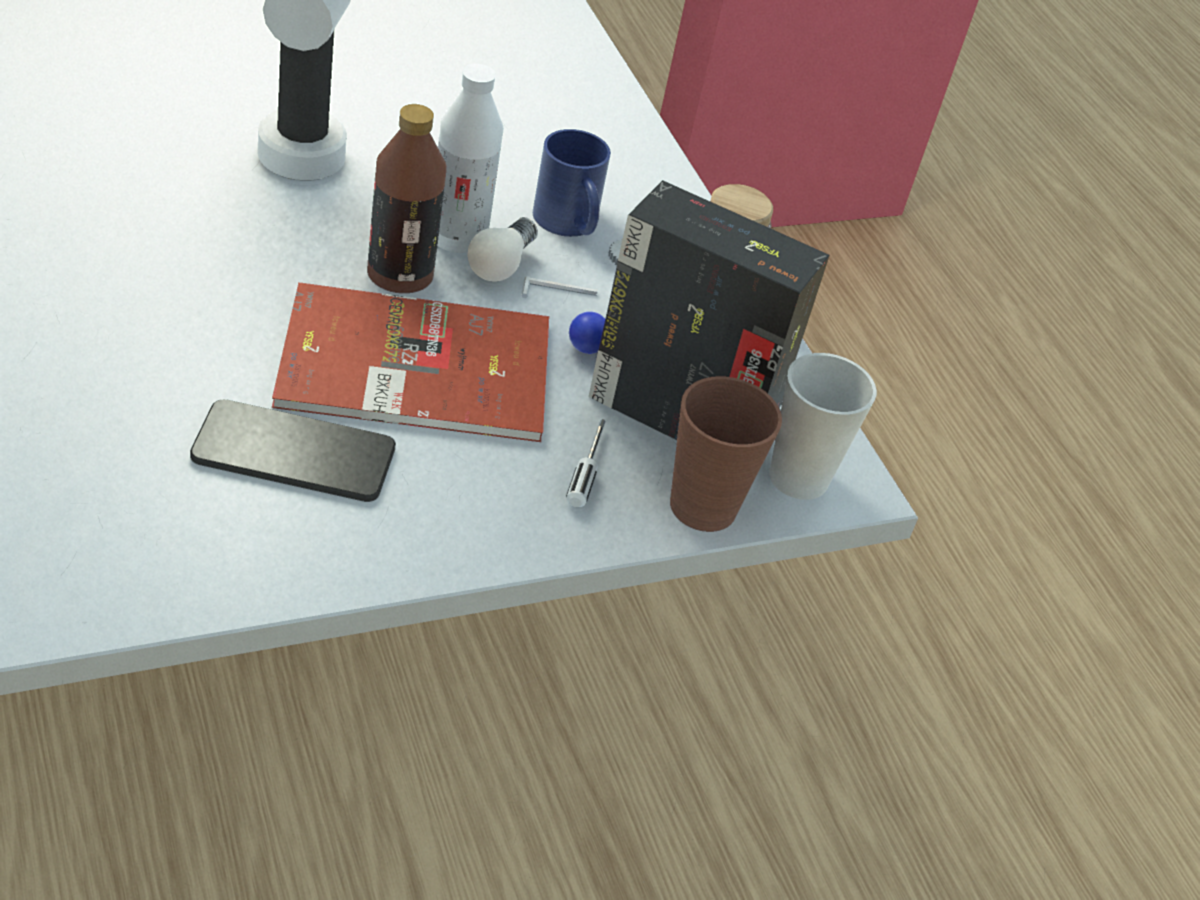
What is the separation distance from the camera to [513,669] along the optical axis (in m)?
2.187

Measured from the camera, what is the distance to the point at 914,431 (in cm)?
266.2

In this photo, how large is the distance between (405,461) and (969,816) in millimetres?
1083

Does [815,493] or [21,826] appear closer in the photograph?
[815,493]

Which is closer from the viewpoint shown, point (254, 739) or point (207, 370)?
point (207, 370)

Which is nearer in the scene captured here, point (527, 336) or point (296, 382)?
point (296, 382)

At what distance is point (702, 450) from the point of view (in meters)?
1.322

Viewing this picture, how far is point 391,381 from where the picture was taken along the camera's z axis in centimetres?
144.4

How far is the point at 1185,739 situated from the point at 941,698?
0.346 m

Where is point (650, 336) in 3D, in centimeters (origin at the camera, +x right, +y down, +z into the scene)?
(4.3, -9.6, 141.2)

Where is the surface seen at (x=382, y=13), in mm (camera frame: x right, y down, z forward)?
(-248, -498, 1899)

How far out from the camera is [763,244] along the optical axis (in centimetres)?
135.0

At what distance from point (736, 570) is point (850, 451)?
90.2cm

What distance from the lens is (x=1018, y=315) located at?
9.622ft

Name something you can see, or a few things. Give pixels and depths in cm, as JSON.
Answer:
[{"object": "book", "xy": [414, 362], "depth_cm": 146.6}, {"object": "bulb", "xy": [500, 249], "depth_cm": 154.9}]

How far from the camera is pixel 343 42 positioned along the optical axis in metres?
1.842

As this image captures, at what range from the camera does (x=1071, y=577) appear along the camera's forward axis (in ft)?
8.145

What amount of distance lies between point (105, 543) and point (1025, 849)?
4.326ft
